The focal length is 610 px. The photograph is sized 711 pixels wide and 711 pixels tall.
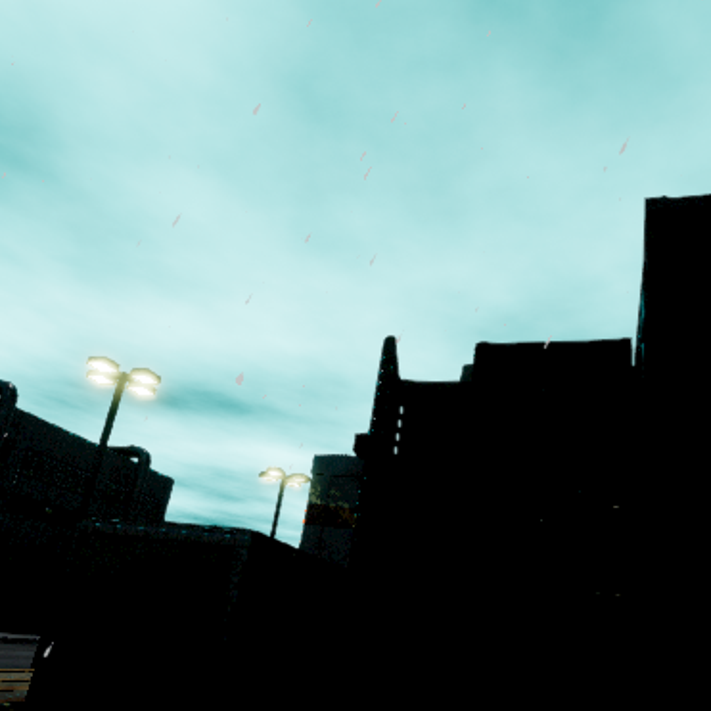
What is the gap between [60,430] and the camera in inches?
1897

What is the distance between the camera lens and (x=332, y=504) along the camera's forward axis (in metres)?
28.0

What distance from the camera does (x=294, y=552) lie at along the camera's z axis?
8.03 meters

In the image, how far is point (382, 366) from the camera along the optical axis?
4.95 m

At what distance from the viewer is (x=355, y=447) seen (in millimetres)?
4384

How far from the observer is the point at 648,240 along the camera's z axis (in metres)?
6.81

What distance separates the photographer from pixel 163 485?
5801 centimetres

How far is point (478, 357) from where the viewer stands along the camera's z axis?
417 inches
